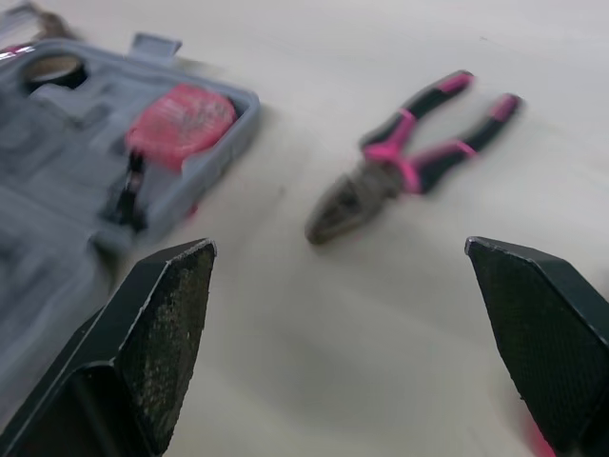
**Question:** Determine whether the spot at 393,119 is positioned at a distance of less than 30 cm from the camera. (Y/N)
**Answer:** Y

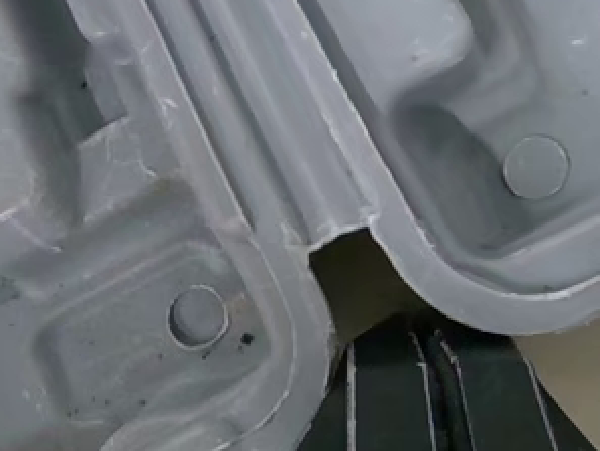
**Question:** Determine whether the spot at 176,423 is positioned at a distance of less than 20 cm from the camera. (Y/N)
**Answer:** Y

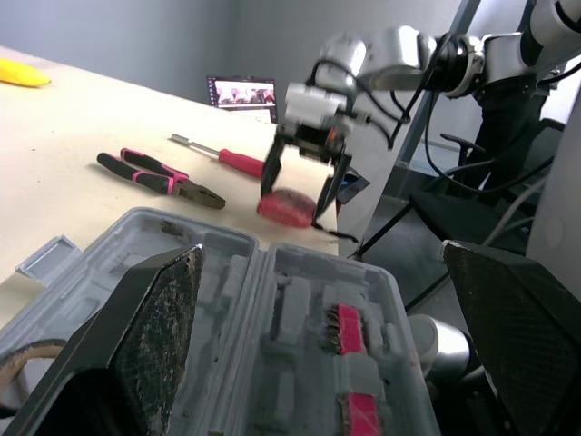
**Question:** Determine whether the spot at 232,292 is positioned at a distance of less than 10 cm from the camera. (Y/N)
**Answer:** N

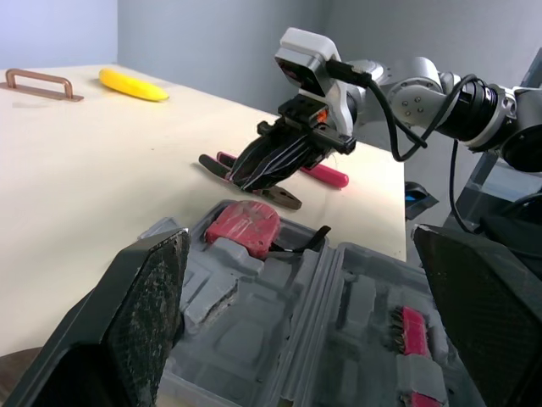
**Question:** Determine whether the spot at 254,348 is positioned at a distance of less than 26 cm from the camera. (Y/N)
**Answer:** Y

